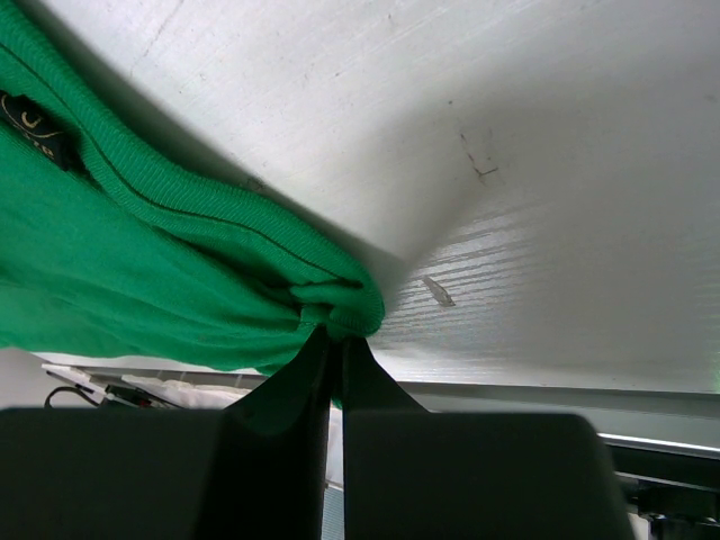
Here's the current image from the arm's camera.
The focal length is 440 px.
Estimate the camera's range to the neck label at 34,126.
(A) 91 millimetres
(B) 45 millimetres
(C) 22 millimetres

(A) 91 millimetres

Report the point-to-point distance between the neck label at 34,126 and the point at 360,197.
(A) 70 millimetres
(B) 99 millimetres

(A) 70 millimetres

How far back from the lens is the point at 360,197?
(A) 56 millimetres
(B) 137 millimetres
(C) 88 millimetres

(C) 88 millimetres

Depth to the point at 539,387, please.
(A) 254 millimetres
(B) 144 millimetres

(B) 144 millimetres

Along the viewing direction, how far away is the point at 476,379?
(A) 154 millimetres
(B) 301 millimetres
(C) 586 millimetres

(A) 154 millimetres

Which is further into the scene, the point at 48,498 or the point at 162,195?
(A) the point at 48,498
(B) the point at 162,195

(B) the point at 162,195

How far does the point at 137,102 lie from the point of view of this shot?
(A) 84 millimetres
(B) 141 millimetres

(A) 84 millimetres

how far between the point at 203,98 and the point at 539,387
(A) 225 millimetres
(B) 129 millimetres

(B) 129 millimetres

